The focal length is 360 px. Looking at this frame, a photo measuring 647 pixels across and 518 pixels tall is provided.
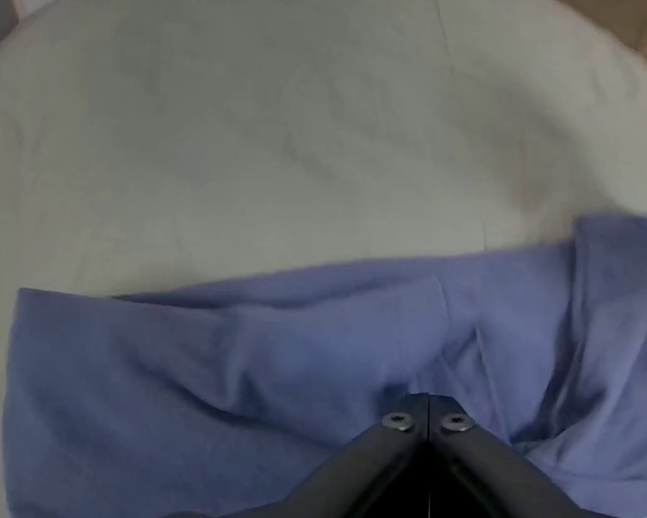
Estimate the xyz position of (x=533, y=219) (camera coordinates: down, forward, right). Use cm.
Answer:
(-2.4, 18.7, 12.6)

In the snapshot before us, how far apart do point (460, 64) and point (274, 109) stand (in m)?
0.183

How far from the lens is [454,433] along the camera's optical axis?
3.11 inches

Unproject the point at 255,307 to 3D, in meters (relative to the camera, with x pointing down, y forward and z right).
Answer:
(0.022, 0.162, -0.031)

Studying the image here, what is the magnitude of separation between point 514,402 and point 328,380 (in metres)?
0.083

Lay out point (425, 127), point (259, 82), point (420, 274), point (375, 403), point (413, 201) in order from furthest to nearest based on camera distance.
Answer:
1. point (259, 82)
2. point (425, 127)
3. point (413, 201)
4. point (420, 274)
5. point (375, 403)

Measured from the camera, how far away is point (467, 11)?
383mm

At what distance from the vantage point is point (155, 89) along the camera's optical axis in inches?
10.87

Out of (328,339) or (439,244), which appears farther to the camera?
(439,244)

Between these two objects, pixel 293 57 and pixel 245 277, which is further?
pixel 293 57

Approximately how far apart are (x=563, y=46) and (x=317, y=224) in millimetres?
438

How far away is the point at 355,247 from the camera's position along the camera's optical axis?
182 millimetres

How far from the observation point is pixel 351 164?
0.702ft

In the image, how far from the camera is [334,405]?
139 mm

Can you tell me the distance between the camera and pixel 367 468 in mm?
72

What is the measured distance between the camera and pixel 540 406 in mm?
134

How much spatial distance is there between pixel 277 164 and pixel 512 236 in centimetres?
14.7

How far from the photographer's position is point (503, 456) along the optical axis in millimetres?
66

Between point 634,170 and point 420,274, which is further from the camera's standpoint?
point 634,170

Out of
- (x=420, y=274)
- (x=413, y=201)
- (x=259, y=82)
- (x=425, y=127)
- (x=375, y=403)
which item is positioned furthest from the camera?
(x=259, y=82)

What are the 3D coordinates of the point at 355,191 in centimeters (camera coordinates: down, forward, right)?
(-3.9, 20.2, 1.7)

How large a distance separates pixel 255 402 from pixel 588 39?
0.637 m

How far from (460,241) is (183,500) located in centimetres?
18.4
